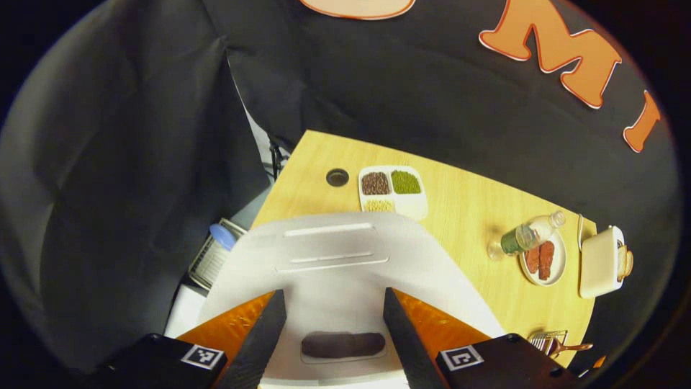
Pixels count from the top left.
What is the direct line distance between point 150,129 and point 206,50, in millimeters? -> 321 mm.
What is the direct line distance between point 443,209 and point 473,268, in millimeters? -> 183 mm.
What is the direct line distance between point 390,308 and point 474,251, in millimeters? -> 446 mm.
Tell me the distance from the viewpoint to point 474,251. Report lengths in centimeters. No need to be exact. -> 48 cm.
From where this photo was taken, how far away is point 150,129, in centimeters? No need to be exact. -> 42 cm.
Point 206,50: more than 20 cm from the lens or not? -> Yes.
